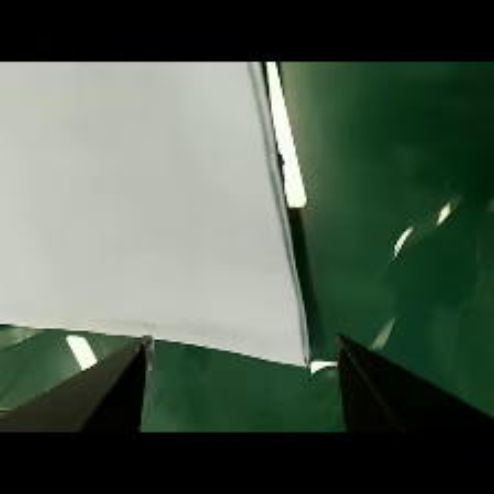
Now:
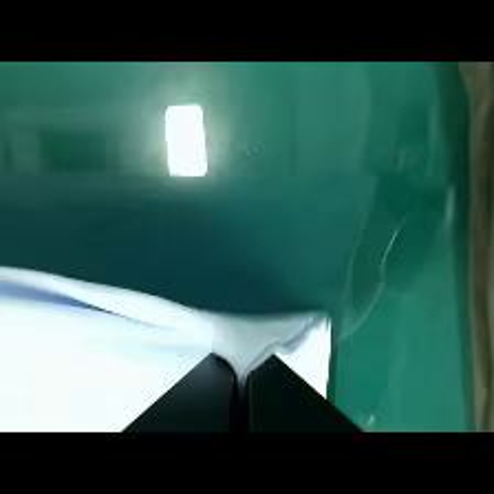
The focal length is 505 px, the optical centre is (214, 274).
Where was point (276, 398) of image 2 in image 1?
on the gripper
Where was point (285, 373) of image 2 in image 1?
on the gripper
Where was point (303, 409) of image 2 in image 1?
on the gripper
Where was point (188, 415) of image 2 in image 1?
on the gripper
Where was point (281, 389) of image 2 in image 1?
on the gripper
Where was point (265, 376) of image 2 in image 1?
on the gripper
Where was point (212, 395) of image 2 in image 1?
on the gripper
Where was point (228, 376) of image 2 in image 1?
on the gripper
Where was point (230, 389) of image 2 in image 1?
on the gripper
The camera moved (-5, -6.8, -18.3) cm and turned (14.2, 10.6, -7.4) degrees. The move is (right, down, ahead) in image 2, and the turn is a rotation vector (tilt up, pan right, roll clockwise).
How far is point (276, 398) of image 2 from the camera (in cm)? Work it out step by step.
Same point in image 1: it moves with the camera, so can't triangulate
Depth ~ 12.3 cm
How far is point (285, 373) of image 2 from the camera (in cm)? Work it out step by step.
Same point in image 1: it moves with the camera, so can't triangulate
Depth ~ 13.6 cm
